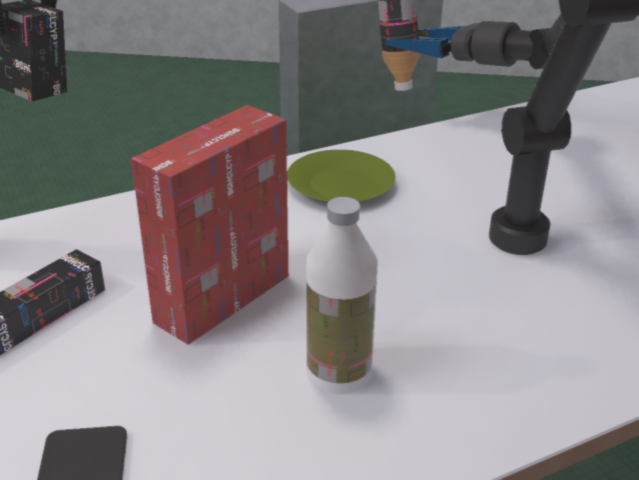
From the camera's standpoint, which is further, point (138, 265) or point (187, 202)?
point (138, 265)

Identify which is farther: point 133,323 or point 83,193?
point 83,193

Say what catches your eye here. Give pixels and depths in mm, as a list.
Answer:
- plate [340,175]: 1222 mm

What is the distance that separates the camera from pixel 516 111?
976 mm

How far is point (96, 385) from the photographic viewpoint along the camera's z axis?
2.816 ft

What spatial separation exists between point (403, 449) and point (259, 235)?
0.292 meters

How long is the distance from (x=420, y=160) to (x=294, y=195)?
218mm

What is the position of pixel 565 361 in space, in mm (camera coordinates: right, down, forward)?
(263, 130, 895)

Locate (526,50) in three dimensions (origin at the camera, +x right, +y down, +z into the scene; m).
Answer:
(0.302, -0.276, 1.219)

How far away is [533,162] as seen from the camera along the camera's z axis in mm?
1002

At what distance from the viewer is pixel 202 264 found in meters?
0.879

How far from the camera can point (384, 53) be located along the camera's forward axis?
1.393 m

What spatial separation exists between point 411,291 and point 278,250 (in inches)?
6.56

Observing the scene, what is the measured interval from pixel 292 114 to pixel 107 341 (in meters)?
1.620

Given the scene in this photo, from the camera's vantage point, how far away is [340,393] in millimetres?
850

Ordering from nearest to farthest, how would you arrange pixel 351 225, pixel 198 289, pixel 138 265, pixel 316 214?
pixel 351 225 → pixel 198 289 → pixel 138 265 → pixel 316 214

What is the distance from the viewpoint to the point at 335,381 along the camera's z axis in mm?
841

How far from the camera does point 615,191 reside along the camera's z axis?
3.930 feet
